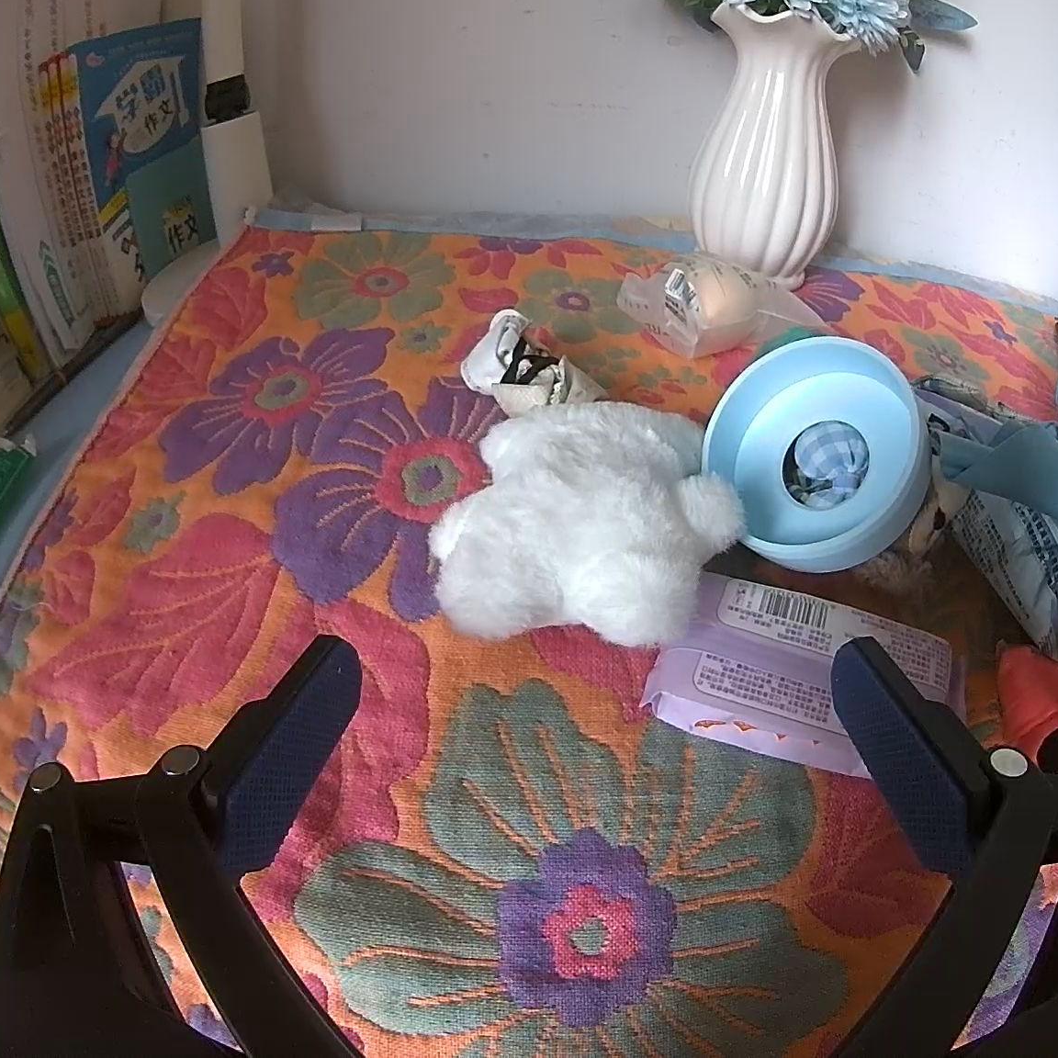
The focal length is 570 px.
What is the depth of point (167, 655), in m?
0.126
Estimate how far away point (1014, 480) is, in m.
0.117
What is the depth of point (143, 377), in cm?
21.2
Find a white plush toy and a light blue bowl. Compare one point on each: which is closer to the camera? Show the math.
White plush toy: at (595, 521), depth ≈ 12.6 cm
Light blue bowl: at (815, 379), depth ≈ 16.4 cm
Compare the depths: 12.6 < 16.4
Answer: white plush toy
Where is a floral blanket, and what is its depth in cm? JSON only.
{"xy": [513, 865], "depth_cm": 10.3}
